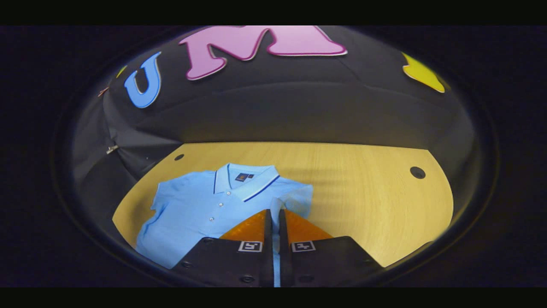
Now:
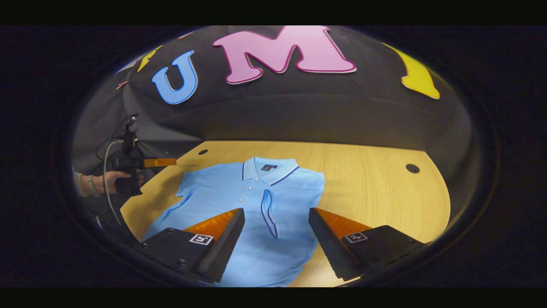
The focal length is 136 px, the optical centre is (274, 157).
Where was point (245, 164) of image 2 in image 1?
[217, 173]
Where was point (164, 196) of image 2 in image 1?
[143, 208]
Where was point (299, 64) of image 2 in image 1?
[271, 48]
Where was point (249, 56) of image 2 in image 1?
[212, 47]
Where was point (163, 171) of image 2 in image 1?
[142, 179]
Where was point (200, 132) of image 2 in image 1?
[177, 134]
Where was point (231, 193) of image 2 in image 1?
[202, 209]
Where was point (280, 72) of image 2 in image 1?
[248, 60]
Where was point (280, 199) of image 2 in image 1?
hidden
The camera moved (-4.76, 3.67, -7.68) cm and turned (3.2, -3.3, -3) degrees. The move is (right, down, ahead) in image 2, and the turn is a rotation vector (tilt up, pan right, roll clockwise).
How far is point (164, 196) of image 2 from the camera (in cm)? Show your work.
Same point in image 1: (143, 208)
Lens distortion: too large to triangulate
Depth by eye ~ 37.2 cm
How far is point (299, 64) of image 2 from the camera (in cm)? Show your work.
Same point in image 1: (271, 48)
Lens distortion: too large to triangulate
Depth by eye ~ 29.7 cm
